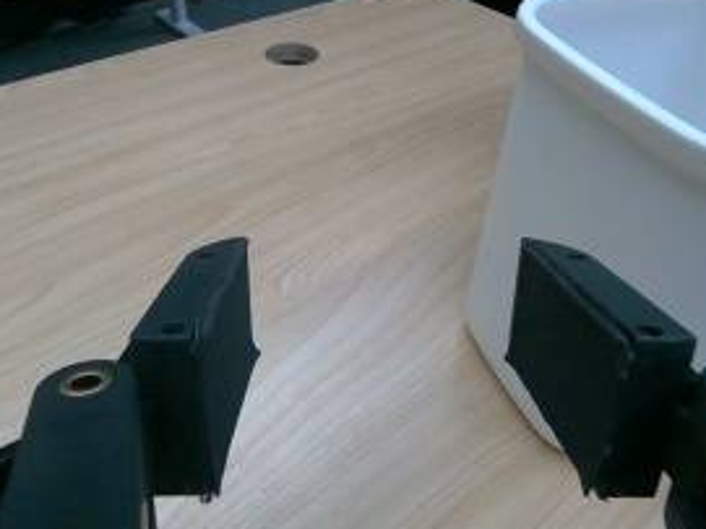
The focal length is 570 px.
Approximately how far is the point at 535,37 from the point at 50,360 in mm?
248

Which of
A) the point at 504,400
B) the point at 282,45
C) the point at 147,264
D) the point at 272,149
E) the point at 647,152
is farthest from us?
the point at 282,45

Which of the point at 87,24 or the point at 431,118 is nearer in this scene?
the point at 431,118

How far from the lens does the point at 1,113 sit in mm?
420

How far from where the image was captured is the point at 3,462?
6.5cm

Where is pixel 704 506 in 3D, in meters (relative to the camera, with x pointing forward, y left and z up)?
(0.067, -0.042, -0.029)

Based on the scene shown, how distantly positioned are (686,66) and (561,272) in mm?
203

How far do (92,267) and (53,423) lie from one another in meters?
0.273

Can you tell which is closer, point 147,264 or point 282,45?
point 147,264

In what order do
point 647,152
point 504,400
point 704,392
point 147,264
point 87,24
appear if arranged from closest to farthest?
1. point 704,392
2. point 647,152
3. point 504,400
4. point 147,264
5. point 87,24

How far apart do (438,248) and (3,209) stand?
0.876ft

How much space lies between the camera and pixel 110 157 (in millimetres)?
387

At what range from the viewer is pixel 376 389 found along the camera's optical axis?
265 millimetres

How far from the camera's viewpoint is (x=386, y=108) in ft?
1.503

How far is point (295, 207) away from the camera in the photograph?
0.360 m

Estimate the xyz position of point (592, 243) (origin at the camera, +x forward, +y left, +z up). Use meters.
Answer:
(0.184, -0.077, 0.007)

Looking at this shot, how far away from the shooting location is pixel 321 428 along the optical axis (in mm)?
248

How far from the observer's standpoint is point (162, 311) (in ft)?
0.262

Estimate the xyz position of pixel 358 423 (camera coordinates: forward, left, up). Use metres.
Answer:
(0.252, -0.002, -0.071)

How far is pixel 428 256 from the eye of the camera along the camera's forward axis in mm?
333

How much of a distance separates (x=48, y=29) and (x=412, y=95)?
80.35 inches

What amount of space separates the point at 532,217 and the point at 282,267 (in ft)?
0.498
